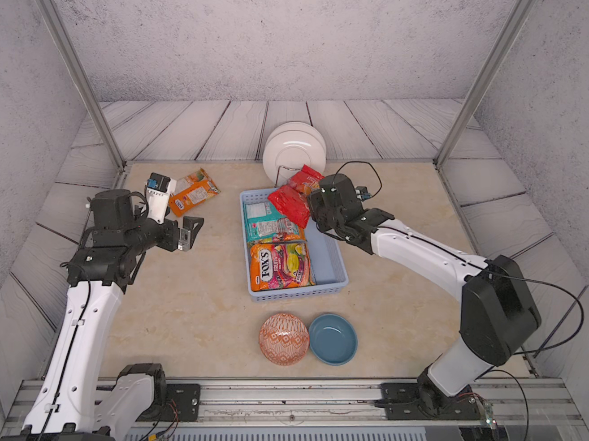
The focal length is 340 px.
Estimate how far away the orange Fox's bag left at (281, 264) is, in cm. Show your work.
Edge pixels: (279, 242), (283, 287)
Physical span ~ 12.4 cm
Span in the image = sqrt((283 - 279)**2 + (287 - 242)**2) = 45 px
Depth = focal length * physical span / span in the image = 340 * 12.4 / 45 = 93.7 cm
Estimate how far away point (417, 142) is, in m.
1.213
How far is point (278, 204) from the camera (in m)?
0.887
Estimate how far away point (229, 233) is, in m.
1.040
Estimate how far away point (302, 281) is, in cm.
86.7
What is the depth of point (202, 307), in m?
0.898
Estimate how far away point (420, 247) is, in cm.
54.7
